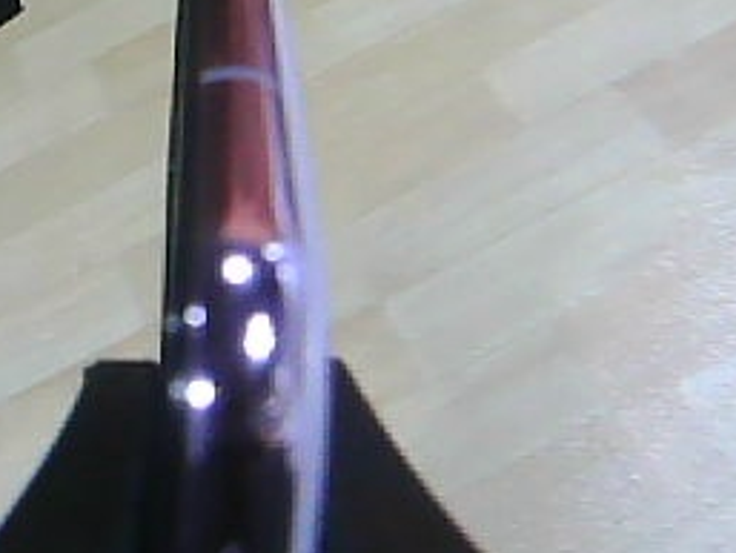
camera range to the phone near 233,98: 11.1 cm.
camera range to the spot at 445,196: 161.3 cm.
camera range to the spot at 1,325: 168.7 cm.
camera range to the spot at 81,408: 10.5 cm.
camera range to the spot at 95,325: 164.5 cm.
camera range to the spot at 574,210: 154.9 cm.
